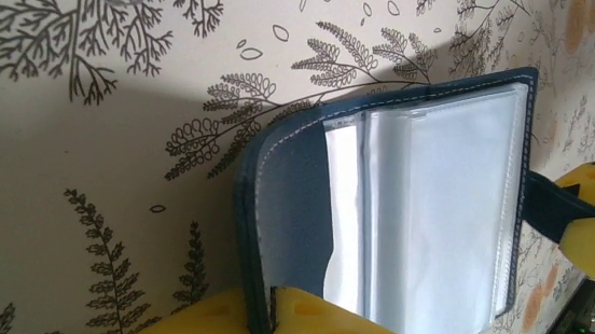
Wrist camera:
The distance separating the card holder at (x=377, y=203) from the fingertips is 5.1 centimetres.
